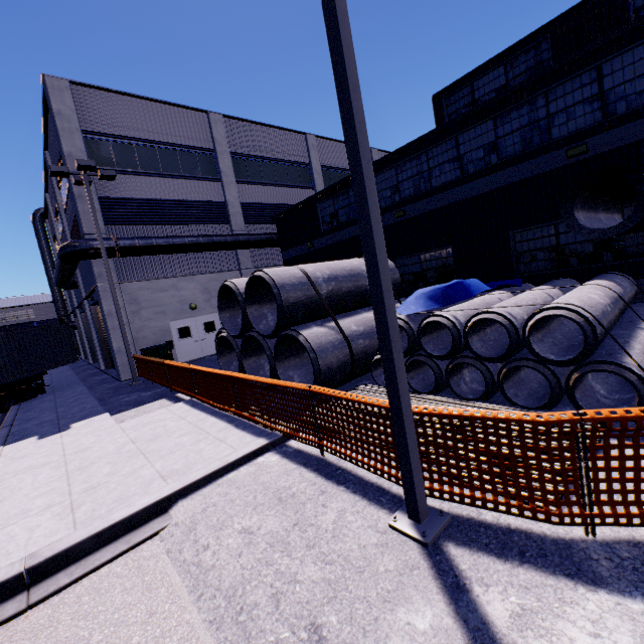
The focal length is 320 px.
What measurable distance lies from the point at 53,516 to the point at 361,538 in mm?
4864

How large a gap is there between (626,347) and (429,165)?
9473 millimetres

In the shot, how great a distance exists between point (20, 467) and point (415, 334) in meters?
9.49

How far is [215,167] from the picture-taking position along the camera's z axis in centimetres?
2083

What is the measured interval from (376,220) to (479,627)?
3629 mm

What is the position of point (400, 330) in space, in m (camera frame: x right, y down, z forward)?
(2.13, 0.23, 8.66)

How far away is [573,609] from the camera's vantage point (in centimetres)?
257

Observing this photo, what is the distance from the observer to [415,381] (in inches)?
312

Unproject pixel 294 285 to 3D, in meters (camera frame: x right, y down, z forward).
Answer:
(-0.78, -1.04, 9.12)

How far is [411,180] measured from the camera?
42.8 ft

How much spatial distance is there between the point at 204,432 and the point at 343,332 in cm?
427

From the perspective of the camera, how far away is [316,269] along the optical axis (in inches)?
396

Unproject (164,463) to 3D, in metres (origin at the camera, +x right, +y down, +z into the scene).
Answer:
(-3.01, 2.70, 6.16)

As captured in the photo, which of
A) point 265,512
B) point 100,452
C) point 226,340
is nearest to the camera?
point 265,512

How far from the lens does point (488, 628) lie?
255 cm

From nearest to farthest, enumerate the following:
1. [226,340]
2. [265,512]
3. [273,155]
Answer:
[265,512], [226,340], [273,155]

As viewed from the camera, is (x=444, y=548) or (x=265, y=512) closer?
(x=444, y=548)

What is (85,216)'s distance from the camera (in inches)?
628

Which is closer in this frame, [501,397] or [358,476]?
[358,476]

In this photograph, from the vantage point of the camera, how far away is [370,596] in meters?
2.98

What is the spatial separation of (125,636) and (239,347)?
28.0 feet

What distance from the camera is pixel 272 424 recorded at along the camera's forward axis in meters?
7.10

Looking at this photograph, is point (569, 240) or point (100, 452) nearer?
point (100, 452)
